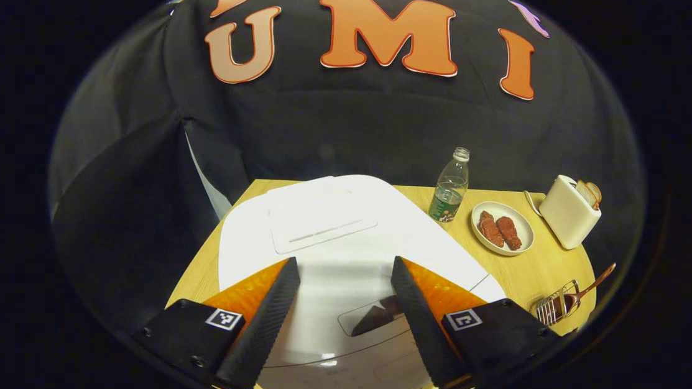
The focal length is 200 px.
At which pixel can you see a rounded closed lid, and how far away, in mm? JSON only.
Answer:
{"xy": [343, 232], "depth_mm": 188}

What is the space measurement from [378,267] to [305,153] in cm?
51.5

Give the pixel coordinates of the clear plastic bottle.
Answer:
[450,186]

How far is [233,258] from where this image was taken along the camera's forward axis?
0.526ft

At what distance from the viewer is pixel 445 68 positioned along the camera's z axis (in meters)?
0.352

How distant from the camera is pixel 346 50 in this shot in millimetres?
356

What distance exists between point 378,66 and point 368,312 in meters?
0.524

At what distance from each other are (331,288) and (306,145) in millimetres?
517

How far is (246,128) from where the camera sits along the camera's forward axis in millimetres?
584

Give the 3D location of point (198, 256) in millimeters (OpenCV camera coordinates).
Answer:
(-332, 162, 338)

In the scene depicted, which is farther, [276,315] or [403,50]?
[403,50]

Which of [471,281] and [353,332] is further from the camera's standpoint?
[471,281]

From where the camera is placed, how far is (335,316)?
0.385ft

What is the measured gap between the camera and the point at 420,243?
0.555ft

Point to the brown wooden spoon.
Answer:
(574, 298)

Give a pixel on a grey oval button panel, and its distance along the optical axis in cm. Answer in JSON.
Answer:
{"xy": [374, 316], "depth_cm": 11.6}

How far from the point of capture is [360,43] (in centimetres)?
34.2

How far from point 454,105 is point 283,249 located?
534 mm

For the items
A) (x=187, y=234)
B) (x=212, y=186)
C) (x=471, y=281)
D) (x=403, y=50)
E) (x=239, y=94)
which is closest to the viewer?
(x=471, y=281)

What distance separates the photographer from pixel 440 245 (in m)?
0.164

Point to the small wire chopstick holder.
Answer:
(551,307)

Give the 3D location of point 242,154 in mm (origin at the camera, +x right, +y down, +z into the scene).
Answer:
(-410, -179, 695)
